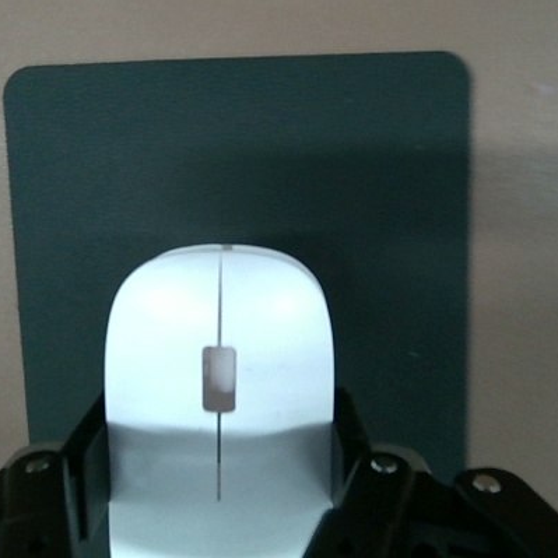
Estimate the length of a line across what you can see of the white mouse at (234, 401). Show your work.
Real span: about 5.5 cm
Edge pixels: (105, 401), (332, 401)
Apparent span = 332 - 105 = 227 px
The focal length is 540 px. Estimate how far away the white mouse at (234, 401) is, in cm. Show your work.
Depth = focal length * real span / apparent span = 540 * 5.5 / 227 = 13.1 cm
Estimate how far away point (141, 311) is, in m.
0.13
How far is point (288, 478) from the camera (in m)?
0.13
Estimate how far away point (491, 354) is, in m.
0.20
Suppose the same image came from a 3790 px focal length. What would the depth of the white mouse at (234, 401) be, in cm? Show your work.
Depth = focal length * real span / apparent span = 3790 * 5.5 / 227 = 91.8 cm
